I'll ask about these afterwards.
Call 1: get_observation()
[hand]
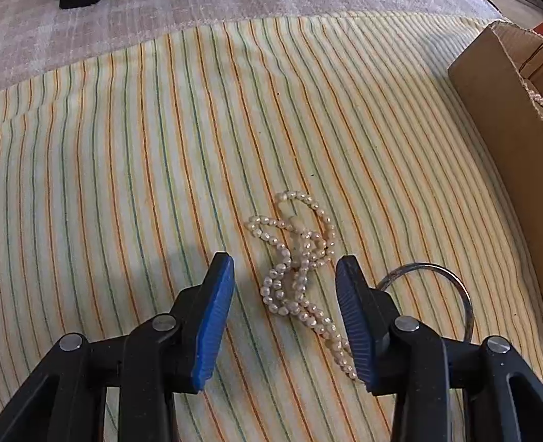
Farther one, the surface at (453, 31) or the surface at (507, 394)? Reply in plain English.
My answer is the surface at (453, 31).
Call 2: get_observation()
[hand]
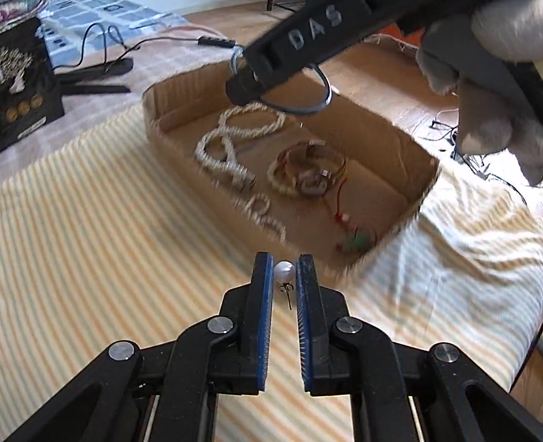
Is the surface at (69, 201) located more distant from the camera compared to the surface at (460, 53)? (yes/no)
Yes
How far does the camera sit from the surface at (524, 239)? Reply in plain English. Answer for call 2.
I'd say 28.7 centimetres.
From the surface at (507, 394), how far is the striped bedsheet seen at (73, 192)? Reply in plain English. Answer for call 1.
About 17.9 centimetres.
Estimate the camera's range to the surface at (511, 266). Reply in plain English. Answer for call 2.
Estimated at 26.4 centimetres.
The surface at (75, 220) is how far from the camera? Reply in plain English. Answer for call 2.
That's 25.5 centimetres.
